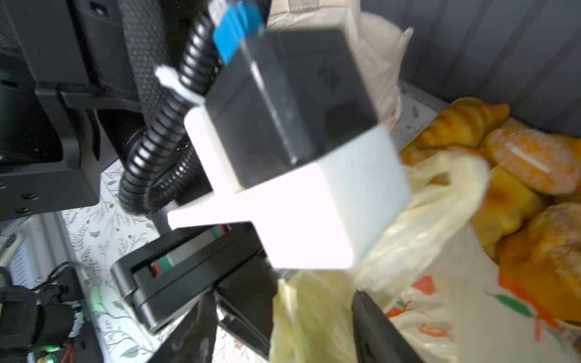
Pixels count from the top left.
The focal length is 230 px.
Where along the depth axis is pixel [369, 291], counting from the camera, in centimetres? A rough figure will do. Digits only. 9
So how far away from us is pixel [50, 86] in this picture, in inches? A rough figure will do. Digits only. 4
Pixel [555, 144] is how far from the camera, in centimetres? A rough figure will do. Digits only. 31
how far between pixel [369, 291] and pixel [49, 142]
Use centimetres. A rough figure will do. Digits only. 17
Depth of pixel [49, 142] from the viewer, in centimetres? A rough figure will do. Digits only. 12
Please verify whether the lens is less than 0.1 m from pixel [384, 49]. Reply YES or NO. NO.
